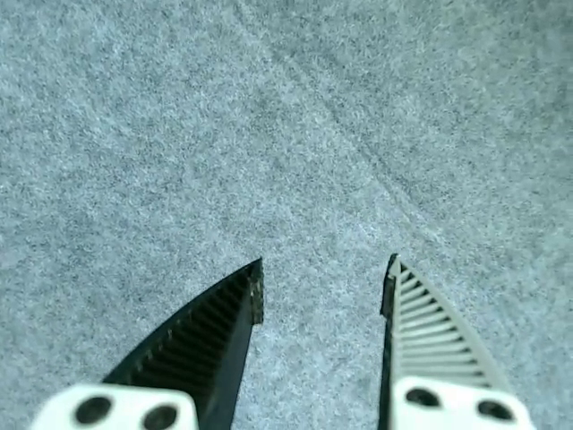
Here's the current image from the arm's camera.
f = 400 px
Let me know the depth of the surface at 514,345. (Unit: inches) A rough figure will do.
9 in

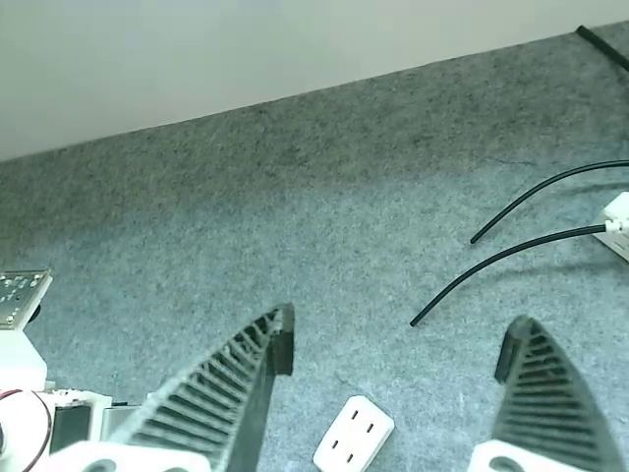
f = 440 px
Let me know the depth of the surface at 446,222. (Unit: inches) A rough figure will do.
12 in

